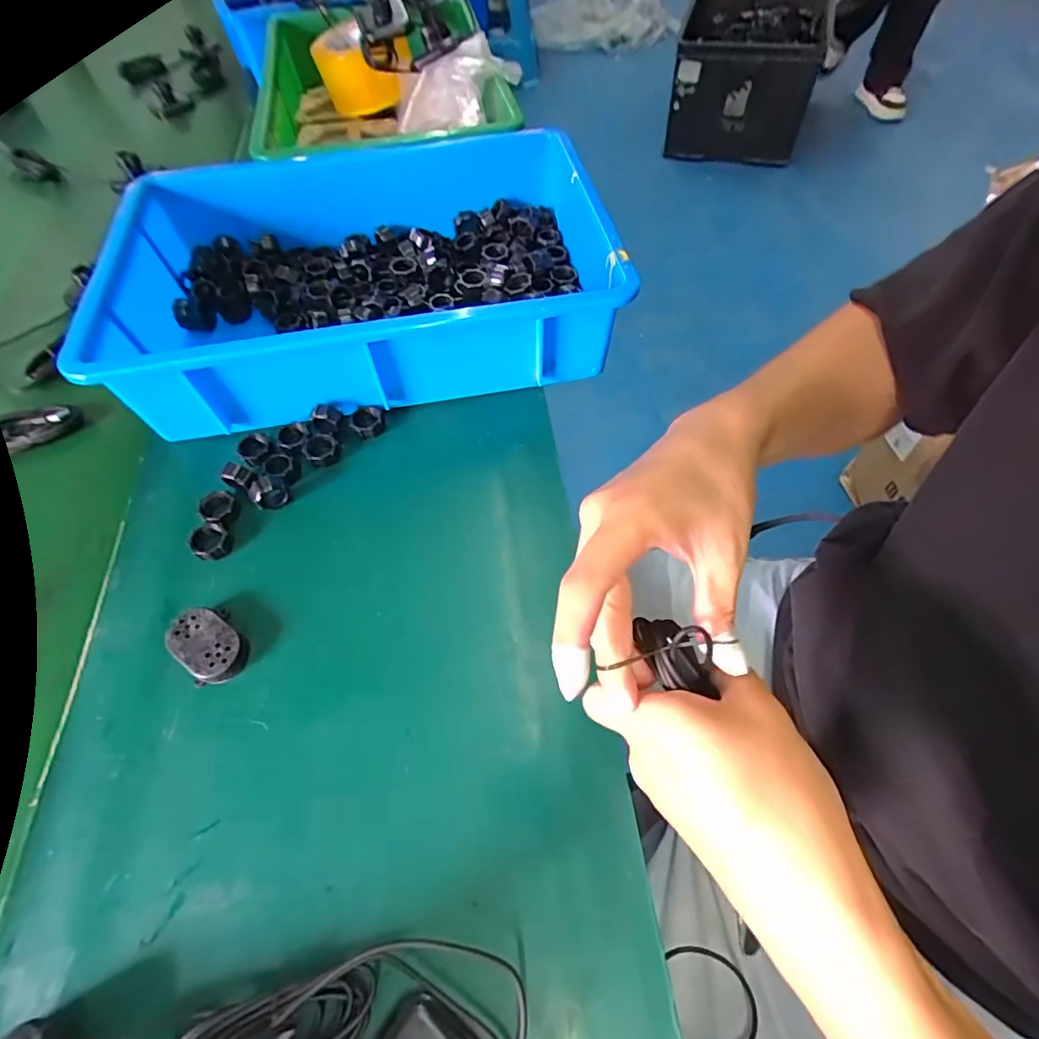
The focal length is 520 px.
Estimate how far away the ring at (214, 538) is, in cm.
37.7
